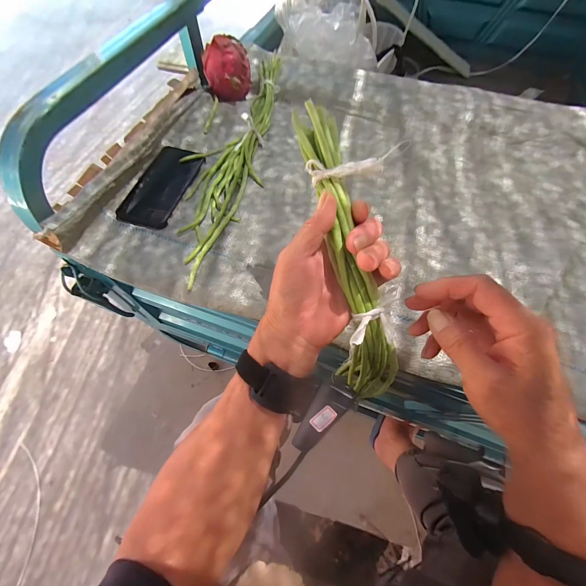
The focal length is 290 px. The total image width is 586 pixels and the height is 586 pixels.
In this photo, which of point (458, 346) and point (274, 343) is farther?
point (274, 343)

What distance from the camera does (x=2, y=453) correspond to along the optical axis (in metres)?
1.044

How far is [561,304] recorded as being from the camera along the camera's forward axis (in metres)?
0.390

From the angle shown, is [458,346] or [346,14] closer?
[458,346]

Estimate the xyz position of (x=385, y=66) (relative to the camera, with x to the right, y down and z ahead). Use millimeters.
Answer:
(346, -851, 1086)

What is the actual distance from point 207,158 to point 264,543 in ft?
1.864

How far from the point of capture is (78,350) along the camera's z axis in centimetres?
125.1

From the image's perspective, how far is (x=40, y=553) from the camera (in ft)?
3.052

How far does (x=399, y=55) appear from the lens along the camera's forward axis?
42.62 inches

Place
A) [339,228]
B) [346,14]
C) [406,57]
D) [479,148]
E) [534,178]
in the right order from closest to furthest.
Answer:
[339,228] < [534,178] < [479,148] < [346,14] < [406,57]

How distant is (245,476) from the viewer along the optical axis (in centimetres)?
25.1

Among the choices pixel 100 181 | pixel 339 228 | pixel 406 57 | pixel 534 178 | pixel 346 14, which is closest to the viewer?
pixel 339 228

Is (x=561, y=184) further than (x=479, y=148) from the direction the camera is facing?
No

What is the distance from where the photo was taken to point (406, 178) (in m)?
0.514

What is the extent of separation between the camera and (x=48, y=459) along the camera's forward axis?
3.440 ft

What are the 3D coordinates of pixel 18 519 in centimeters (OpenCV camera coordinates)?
(-92.0, 75.9, 96.6)

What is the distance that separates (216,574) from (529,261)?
532 millimetres

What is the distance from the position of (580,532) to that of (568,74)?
1.705 m

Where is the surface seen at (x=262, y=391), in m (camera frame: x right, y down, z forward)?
(-0.027, 0.087, 0.254)

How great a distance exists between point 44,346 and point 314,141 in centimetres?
153.0

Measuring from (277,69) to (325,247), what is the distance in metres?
0.561

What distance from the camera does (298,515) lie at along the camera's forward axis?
2.114 ft

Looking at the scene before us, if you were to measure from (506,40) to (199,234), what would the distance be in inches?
61.98
